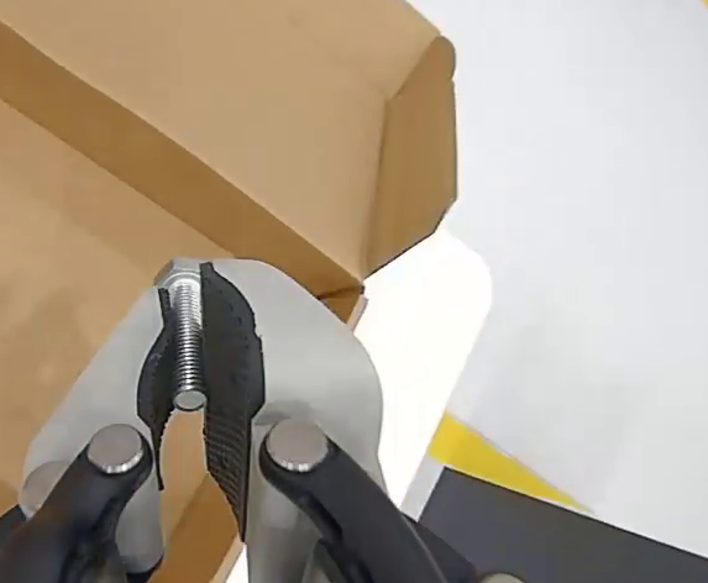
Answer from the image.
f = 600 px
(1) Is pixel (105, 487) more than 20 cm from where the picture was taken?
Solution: no
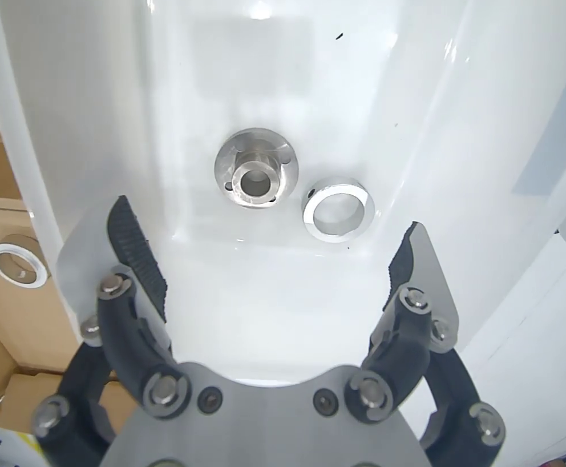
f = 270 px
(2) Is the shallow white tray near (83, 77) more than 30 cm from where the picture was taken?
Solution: no
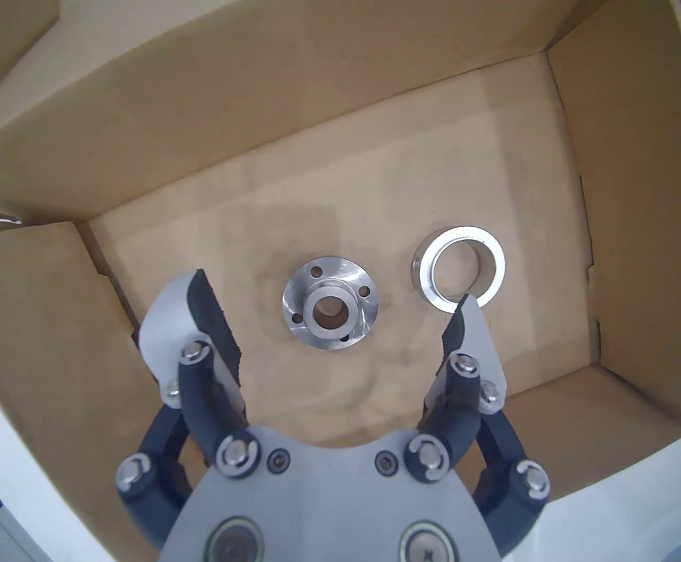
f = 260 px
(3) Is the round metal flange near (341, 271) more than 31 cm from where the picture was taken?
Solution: no
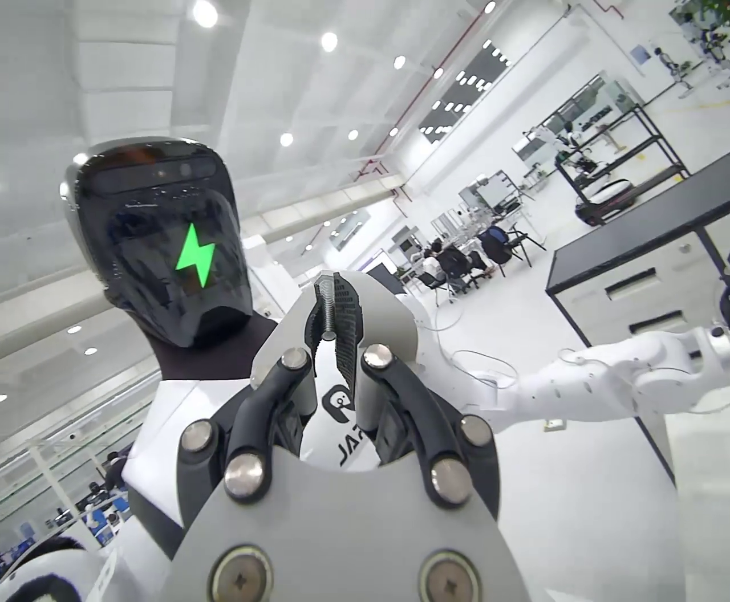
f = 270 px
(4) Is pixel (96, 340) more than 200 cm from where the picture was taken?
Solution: yes
